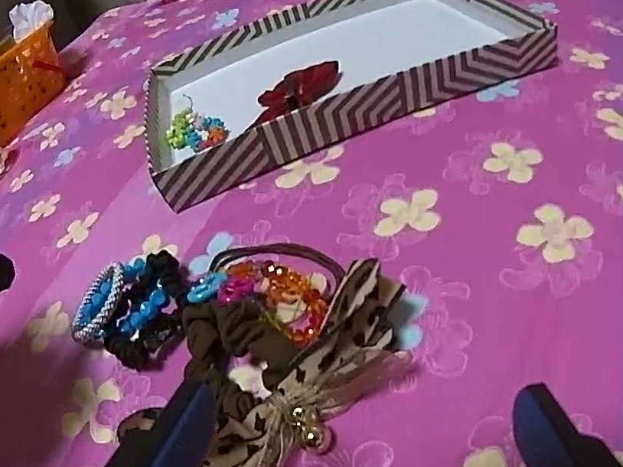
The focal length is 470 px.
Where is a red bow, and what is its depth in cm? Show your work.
Location: (311, 84)
Edges: (261, 104), (339, 71)
Size in the image = sqrt((339 - 261)**2 + (104 - 71)**2) = 85 px
True size ~ 7.1 cm
Depth = focal length * true size / size in the image = 470 * 7.1 / 85 = 39.3 cm
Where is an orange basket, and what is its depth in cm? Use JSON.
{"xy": [21, 77], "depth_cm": 53.5}
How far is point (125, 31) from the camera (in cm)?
70.2
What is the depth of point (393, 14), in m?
0.458
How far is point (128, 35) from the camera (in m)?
0.682
